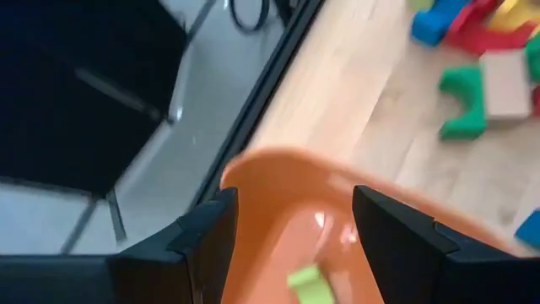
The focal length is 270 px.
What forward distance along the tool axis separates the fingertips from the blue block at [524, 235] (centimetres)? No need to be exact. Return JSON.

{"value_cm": 8}

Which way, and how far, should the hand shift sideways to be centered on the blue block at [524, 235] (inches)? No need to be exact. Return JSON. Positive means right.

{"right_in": 7}

